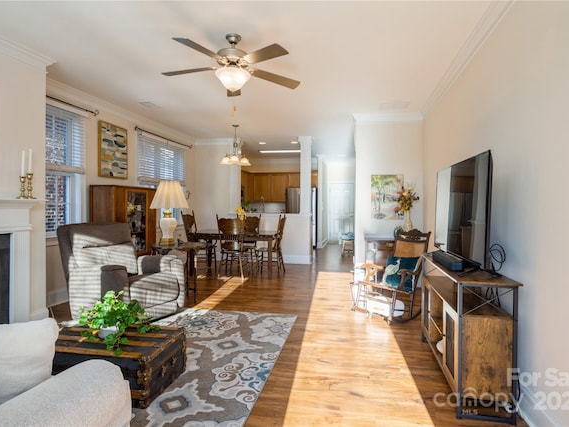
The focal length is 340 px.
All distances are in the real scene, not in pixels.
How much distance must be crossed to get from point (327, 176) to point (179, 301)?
7.45 meters

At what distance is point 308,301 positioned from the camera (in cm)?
431

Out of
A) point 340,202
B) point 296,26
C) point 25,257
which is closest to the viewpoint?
point 296,26

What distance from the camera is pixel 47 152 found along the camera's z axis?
4.18 meters

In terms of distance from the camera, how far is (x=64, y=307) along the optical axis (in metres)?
4.12

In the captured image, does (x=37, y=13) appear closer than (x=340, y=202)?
Yes

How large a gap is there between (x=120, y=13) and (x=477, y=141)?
3.07 meters

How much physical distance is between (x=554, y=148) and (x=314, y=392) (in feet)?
6.59

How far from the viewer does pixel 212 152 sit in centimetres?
758

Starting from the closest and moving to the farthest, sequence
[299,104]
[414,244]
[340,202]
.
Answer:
1. [414,244]
2. [299,104]
3. [340,202]

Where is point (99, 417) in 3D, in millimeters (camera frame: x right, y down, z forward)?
(-584, 644, 1071)

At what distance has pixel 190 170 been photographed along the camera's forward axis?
747 cm

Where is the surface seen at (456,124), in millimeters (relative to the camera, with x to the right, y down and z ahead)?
(1811, -936, 3499)

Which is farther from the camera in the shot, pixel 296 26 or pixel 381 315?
pixel 381 315

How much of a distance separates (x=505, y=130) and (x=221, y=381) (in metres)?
2.63

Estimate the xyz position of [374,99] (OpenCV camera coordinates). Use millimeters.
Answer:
(1234, -1559, 4569)

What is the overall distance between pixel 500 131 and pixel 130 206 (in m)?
4.47

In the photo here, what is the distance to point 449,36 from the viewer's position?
9.37 ft

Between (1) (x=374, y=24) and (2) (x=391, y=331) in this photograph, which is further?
(2) (x=391, y=331)

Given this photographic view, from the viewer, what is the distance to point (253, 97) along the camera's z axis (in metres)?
4.56

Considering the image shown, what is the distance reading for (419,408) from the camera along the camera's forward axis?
80.3 inches

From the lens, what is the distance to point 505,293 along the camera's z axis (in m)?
2.15

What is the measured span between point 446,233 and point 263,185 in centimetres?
796
